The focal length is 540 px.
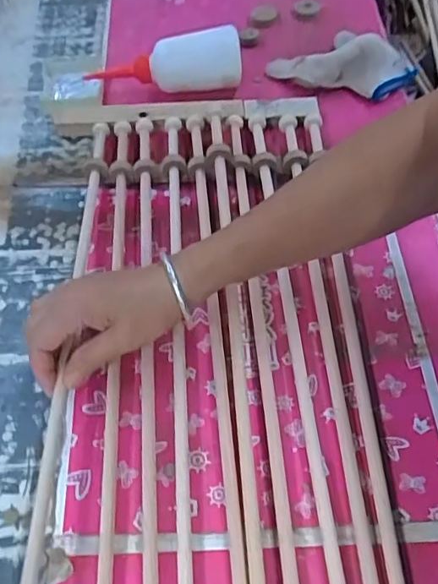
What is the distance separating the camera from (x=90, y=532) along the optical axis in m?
0.372

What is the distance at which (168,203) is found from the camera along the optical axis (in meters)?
0.563

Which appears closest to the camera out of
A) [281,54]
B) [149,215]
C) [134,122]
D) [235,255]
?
[235,255]

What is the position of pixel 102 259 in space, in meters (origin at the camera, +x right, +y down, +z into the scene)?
(-0.114, -0.031, 0.531)

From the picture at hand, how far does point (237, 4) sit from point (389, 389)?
0.576 m

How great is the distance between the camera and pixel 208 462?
403 mm

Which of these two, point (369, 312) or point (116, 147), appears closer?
point (369, 312)

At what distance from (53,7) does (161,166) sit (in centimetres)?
37.4

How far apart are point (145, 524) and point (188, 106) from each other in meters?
0.443

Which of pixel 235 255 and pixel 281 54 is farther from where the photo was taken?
pixel 281 54

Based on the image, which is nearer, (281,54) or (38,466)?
(38,466)

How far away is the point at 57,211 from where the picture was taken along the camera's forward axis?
1.820 ft

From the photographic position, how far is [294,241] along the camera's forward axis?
0.420 meters

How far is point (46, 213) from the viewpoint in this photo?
1.814 feet

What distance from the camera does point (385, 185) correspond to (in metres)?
0.410

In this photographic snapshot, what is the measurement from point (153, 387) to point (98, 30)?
1.722 ft

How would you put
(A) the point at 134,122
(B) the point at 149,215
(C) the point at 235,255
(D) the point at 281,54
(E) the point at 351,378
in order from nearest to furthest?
(C) the point at 235,255 < (E) the point at 351,378 < (B) the point at 149,215 < (A) the point at 134,122 < (D) the point at 281,54

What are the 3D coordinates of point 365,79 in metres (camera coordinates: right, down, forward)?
(0.164, -0.235, 0.647)

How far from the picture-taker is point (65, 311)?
399 mm

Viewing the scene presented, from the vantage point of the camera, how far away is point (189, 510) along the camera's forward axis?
0.380 metres

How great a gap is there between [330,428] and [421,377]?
9.0 centimetres

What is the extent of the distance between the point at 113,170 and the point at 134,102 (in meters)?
0.107

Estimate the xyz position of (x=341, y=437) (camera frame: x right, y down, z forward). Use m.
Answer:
(0.095, 0.114, 0.413)
